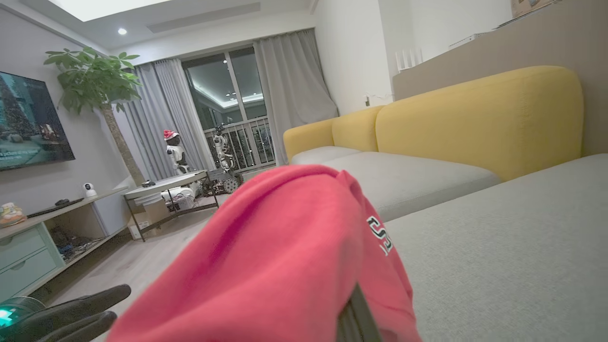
Where along the depth axis is the low table near x=166, y=185, counting from the camera? (in m)
2.2
I need to know: is the spot at pixel x=79, y=30 over 2 m from the camera?
Yep.
which is deeper the spot at pixel x=454, y=19 or the spot at pixel x=112, y=219
spot at pixel x=112, y=219
Is the spot at pixel x=152, y=68 out past 7 m from the camera?
Nope.
How far are the low table near x=166, y=185 and the spot at pixel x=112, y=219 from each other? (in m)
0.5
